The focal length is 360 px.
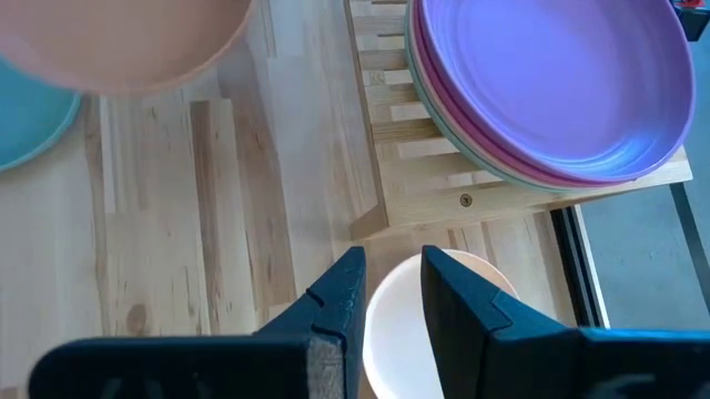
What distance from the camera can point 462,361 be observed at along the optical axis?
0.243 feet

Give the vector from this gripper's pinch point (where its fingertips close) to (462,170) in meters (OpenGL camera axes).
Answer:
(0.059, 0.039, -0.140)

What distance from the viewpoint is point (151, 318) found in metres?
0.347

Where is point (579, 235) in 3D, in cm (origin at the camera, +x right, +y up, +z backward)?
(26.3, -4.3, -43.1)

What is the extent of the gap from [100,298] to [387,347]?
289mm

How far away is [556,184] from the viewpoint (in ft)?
0.660

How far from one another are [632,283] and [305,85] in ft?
5.372

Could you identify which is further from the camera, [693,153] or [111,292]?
[693,153]

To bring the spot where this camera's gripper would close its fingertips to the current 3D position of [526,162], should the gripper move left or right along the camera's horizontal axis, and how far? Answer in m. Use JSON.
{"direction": "right", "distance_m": 0.078}

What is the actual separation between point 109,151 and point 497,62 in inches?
14.82

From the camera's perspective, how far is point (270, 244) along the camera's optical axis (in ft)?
1.250

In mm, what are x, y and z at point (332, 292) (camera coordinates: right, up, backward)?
(-6, -19, -74)

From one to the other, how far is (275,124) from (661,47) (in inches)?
13.56

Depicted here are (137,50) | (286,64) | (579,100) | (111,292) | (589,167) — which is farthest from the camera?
(286,64)

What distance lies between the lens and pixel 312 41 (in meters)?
0.433

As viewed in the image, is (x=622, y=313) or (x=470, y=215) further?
(x=622, y=313)

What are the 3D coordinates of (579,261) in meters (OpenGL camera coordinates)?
(0.260, -0.073, -0.425)

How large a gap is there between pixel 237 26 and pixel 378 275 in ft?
0.895

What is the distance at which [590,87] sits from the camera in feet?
0.777

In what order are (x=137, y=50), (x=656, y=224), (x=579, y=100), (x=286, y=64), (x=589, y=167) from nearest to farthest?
1. (x=589, y=167)
2. (x=579, y=100)
3. (x=137, y=50)
4. (x=286, y=64)
5. (x=656, y=224)

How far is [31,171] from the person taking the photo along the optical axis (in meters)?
0.351

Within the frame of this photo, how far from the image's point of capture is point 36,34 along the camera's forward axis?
0.249 metres

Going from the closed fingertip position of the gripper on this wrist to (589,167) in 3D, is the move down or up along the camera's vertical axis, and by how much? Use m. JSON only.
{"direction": "up", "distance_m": 0.037}

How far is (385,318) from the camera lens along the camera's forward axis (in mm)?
386

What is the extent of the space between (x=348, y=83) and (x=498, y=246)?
265 mm

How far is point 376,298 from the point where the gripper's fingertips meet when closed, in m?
0.283

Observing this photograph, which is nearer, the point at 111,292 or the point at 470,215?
the point at 470,215
